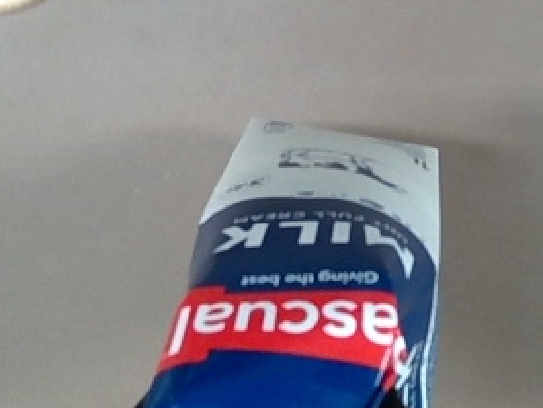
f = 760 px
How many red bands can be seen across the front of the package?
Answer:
Just one.
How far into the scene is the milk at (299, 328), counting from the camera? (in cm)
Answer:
14.1
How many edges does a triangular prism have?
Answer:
Nine edges.
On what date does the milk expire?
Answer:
Can't tell from the photo.
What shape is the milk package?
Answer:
It is a rectangular box shape.
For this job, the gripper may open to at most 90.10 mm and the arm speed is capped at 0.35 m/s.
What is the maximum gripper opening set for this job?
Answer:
The gripper may open to at most 90.10 mm.
